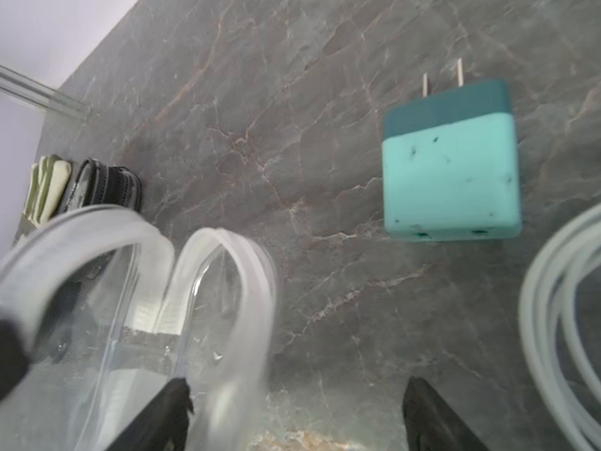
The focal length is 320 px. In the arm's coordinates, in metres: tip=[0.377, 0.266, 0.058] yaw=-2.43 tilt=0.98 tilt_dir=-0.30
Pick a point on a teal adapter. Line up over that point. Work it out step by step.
Teal adapter: pixel (451, 160)
Where the gripper would land: (365, 381)
Gap right in the picture ~ 0.047 m
Gap up in the picture ~ 0.067 m
Picture right, in the arm's axes = (cos(yaw), sin(yaw)) = (cos(-2.43), sin(-2.43)) = (-0.757, -0.653)
Picture up, in the arm's axes = (-sin(yaw), cos(yaw)) = (0.653, -0.757)
Move = gap right * picture right + gap up * picture up = 0.047 * (-0.757, -0.653) + 0.067 * (0.653, -0.757) = (0.008, -0.081) m
Goal = tip + move = (0.377, 0.266) + (0.008, -0.081) = (0.385, 0.185) m
Length of the move = sqrt(0.008**2 + (-0.081)**2) = 0.081 m
Lined up to begin with (within 0.02 m)? 0.081 >= 0.02, so no
